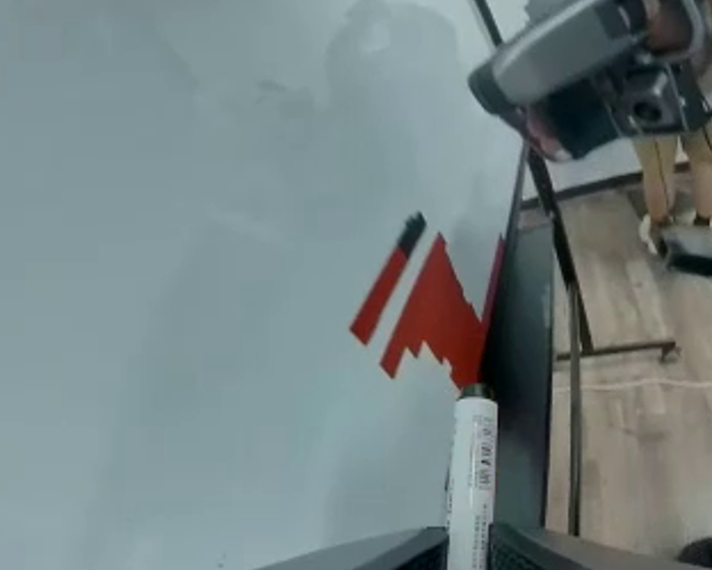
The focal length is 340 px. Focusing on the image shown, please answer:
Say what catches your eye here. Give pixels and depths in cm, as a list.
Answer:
- white whiteboard marker [468, 520]: 8.6 cm
- dark ledge [521, 304]: 22.5 cm

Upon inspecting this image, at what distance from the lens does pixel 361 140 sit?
175 mm

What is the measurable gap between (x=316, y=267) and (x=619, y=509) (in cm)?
86.4

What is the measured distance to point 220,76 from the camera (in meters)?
0.121

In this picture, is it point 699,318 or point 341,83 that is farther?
point 699,318

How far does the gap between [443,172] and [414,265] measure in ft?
0.320

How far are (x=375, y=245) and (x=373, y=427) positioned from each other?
7.9cm

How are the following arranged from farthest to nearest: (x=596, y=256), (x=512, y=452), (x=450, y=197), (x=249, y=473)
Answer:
(x=596, y=256)
(x=450, y=197)
(x=512, y=452)
(x=249, y=473)

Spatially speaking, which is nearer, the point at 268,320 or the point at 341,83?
the point at 268,320

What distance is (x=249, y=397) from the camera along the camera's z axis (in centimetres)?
9.7

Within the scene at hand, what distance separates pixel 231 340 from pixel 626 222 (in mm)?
1577

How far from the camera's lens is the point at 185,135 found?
0.354ft

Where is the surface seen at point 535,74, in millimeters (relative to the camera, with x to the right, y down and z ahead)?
(64, -88, 118)

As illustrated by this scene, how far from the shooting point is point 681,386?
60.0 cm

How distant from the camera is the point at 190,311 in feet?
0.314

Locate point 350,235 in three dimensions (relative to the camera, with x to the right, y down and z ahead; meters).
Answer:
(-0.003, -0.020, 0.148)

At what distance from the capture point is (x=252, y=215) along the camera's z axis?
11.7 cm

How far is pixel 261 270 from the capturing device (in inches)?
4.47
